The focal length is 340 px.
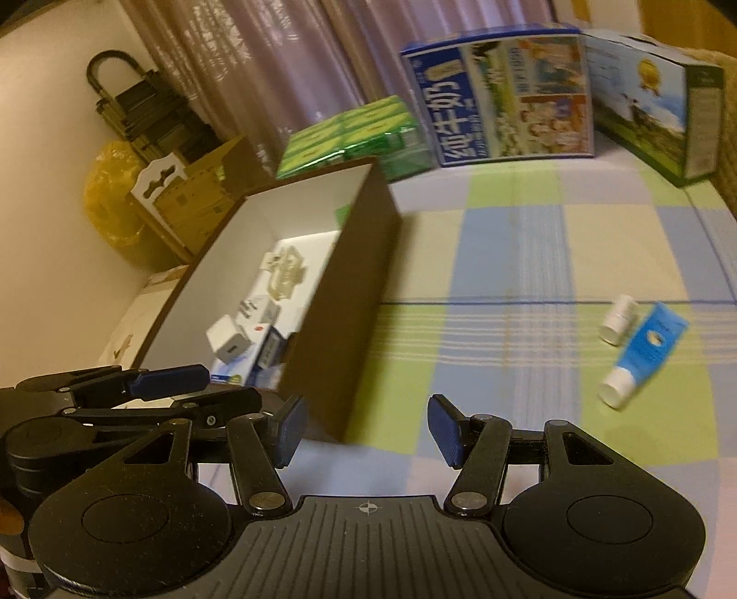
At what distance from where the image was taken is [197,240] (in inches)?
50.36

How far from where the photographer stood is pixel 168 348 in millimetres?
387

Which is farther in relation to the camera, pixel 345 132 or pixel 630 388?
pixel 345 132

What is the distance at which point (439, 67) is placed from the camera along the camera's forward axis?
40.5cm

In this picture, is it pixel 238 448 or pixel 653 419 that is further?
pixel 653 419

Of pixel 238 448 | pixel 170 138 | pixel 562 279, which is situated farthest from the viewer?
pixel 170 138

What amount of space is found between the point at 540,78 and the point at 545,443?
52.2 cm

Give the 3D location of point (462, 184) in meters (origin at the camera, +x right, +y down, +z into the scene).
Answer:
(0.149, -0.214, 0.510)

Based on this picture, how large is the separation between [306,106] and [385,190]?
4.472 ft

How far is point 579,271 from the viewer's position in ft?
1.107

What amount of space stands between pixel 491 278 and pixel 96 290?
5.479 feet

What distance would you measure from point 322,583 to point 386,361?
33.0 centimetres

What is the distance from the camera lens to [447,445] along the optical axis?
10.3cm

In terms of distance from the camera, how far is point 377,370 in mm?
365

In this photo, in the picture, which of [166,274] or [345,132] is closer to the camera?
[345,132]

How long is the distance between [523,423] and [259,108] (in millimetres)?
1814

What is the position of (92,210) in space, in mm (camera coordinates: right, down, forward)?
(-1232, -481, 1105)

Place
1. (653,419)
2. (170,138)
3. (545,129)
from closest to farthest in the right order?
(653,419), (545,129), (170,138)

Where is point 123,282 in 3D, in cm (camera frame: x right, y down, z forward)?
(-120.9, -17.6, 137.3)

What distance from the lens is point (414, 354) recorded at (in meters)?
0.360

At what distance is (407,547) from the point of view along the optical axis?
4.6 centimetres

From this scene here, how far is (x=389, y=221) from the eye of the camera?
17.90 inches

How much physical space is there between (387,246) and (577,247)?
0.807 feet
